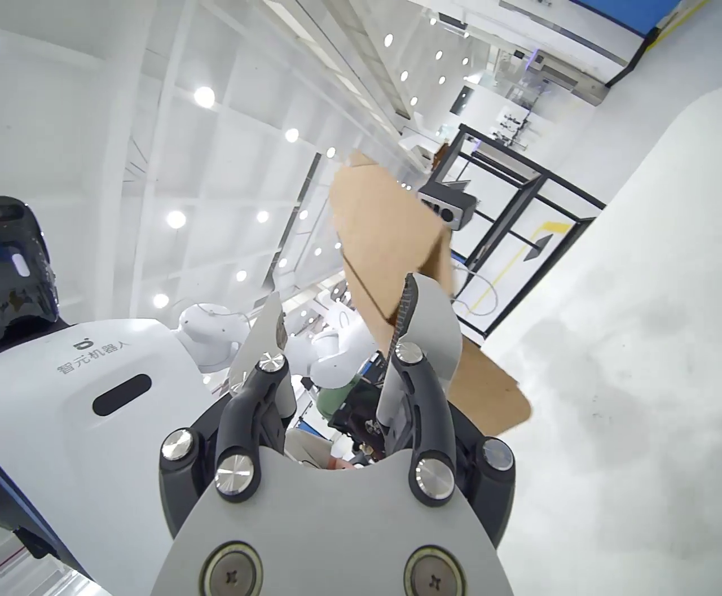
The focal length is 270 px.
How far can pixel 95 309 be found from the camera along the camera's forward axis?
253.9 centimetres

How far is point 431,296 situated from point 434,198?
0.790ft

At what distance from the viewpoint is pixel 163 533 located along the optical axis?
276 mm

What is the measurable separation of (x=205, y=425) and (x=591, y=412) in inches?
13.77

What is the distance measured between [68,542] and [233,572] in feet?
1.237

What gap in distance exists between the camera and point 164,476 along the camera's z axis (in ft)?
0.203

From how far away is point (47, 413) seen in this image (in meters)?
0.255

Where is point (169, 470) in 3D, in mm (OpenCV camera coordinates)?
(-41, 44, 62)

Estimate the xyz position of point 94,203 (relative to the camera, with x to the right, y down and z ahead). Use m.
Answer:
(-2.036, -0.686, 2.176)

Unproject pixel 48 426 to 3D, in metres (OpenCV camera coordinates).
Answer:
(-0.293, 0.141, 0.252)

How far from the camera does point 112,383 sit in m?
0.312

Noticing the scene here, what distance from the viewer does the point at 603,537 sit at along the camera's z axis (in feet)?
0.544

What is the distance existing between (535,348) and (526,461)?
0.184m

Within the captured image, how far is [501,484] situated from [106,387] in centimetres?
40.1

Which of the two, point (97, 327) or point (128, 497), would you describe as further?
point (97, 327)

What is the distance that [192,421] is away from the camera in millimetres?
359

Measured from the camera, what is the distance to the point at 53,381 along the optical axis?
0.896ft

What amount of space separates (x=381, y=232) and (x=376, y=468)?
164mm

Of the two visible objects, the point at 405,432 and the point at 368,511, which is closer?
the point at 368,511

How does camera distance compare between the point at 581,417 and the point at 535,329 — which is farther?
the point at 535,329

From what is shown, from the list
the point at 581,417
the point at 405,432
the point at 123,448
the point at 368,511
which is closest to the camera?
the point at 368,511

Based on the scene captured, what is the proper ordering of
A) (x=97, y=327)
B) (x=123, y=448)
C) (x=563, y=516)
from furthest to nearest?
(x=97, y=327), (x=123, y=448), (x=563, y=516)

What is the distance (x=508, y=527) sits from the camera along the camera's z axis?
252 millimetres
